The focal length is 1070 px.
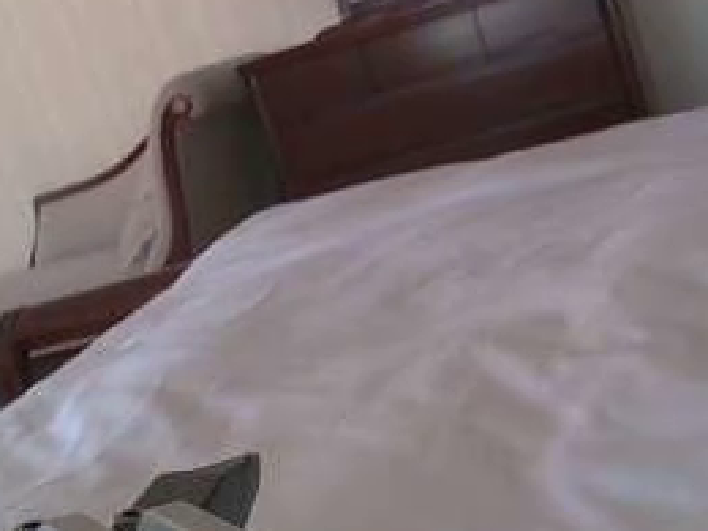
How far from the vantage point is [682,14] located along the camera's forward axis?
3.280 meters

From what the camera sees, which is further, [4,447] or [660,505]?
[4,447]

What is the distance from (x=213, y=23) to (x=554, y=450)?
334.8 cm

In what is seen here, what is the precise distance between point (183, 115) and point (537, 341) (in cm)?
247.6

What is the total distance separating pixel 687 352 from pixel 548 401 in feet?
0.304

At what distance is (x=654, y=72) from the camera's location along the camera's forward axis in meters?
3.360

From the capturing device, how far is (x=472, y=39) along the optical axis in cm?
302.9

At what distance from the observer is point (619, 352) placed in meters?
0.685

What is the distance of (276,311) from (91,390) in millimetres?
197

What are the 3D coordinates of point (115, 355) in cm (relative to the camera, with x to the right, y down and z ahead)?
(-25.8, 9.8, 120.3)

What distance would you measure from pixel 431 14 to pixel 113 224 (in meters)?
1.541

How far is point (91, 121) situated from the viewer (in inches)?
158.21

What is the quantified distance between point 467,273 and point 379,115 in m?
2.243

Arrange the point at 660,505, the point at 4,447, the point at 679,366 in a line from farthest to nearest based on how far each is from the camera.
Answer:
1. the point at 4,447
2. the point at 679,366
3. the point at 660,505

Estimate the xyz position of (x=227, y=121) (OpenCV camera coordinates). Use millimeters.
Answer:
(-382, -446, 3313)

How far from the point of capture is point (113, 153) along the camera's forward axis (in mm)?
4036

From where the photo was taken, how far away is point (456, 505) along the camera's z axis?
58.8cm

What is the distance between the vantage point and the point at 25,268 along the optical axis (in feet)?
13.374

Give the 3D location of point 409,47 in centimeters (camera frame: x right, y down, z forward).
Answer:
(16.6, -63.7, 309.1)

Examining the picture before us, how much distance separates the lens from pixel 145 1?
381.0 cm

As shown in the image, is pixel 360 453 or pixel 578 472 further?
pixel 360 453

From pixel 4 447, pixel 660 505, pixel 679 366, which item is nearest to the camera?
pixel 660 505
